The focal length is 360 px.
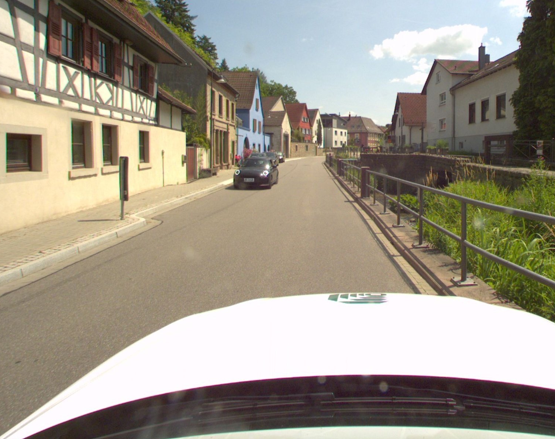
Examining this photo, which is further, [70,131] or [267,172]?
[267,172]

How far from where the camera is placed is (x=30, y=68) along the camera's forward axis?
8.27 m

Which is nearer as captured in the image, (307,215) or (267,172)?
(307,215)

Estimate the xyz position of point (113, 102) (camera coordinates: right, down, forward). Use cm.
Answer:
(-497, -364, 1197)

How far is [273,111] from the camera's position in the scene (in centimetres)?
6370

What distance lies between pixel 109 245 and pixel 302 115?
7224 centimetres

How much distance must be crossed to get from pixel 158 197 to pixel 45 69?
5053mm

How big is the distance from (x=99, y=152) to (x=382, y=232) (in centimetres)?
815

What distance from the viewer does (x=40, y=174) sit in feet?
27.9

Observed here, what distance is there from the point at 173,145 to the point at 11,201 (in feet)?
34.4

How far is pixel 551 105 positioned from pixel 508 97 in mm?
6509

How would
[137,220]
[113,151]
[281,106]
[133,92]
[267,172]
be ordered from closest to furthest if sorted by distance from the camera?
[137,220] < [113,151] < [133,92] < [267,172] < [281,106]

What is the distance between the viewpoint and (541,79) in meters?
16.4

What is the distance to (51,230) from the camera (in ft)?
26.3

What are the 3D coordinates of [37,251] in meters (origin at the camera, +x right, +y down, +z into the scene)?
(-3.50, 0.40, 6.45)

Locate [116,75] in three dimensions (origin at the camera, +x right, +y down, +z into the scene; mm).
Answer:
(-4915, -4478, 11885)

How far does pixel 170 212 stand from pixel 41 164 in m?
3.09

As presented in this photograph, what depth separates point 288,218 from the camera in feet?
29.9

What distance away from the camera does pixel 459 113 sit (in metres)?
30.0

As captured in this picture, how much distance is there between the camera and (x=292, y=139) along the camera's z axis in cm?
6777

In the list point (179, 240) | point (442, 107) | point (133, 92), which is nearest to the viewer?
point (179, 240)

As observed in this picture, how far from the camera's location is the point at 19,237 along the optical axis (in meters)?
7.49

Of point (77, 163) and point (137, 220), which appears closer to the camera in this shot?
point (137, 220)
